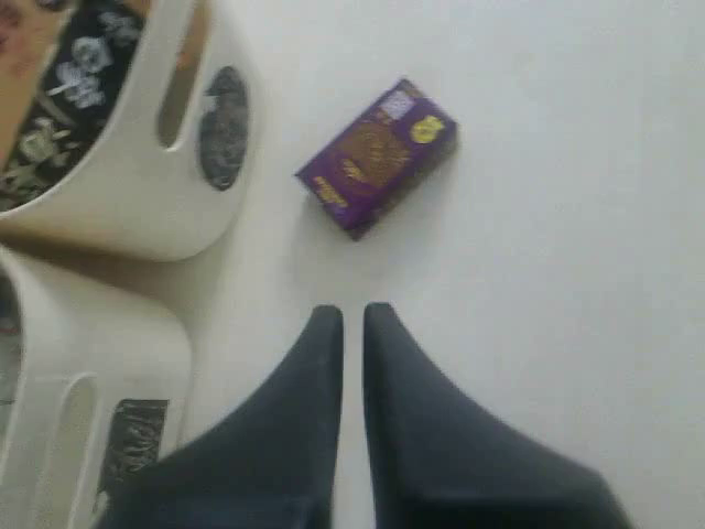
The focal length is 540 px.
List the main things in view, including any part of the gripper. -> Two white bins, a small purple carton, dark gripper fingers, a white surface
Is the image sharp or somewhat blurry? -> Somewhat blurry
What depth would a depth sensor at the camera report for the spot at 143,209? -> around 26.9 cm
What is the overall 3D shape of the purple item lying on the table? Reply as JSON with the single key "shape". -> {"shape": "rectangular box"}
What depth does the camera see the spot at 88,363 at? -> around 24.1 cm
